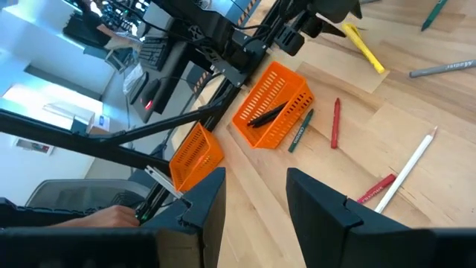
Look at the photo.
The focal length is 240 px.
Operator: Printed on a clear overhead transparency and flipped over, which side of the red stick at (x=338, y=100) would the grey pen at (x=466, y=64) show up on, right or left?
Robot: Left.
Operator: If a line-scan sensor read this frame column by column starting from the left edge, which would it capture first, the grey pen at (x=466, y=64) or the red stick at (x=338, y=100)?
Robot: The red stick.
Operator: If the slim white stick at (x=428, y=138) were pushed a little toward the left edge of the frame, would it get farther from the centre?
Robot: No.
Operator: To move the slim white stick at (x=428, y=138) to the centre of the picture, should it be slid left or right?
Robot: Left.
